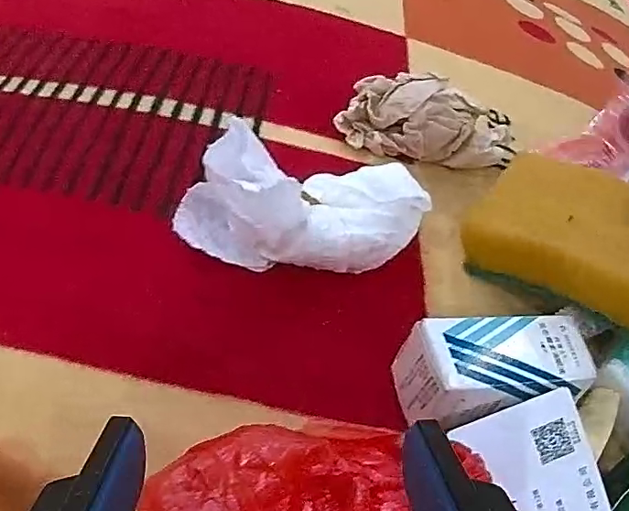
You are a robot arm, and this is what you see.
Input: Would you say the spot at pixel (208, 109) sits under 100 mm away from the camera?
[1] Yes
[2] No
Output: [2] No
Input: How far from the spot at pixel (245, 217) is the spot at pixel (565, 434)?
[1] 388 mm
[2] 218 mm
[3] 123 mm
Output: [3] 123 mm
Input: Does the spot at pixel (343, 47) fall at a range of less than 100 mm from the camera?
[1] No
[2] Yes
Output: [1] No
